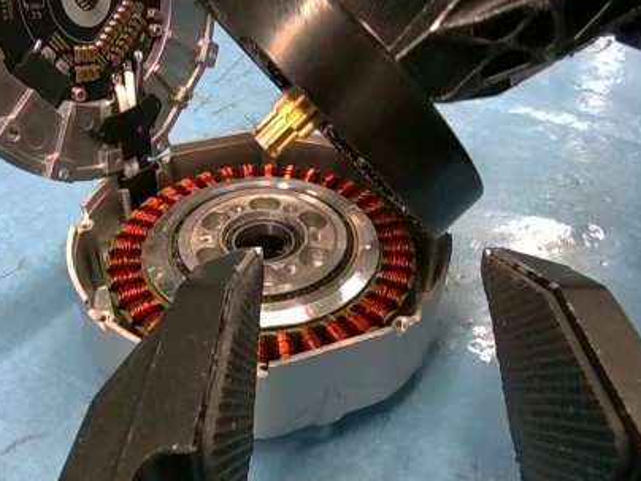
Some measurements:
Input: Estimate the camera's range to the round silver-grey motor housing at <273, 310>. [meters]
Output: It's roughly 0.141m from the lens.
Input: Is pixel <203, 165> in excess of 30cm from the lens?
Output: nope
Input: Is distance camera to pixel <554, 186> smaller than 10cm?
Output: nope
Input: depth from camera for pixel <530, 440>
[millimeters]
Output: Maybe 89mm.
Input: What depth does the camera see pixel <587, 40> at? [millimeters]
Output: It's about 122mm away.
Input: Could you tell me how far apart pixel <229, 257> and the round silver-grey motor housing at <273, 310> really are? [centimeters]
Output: Estimated: 3.3cm.
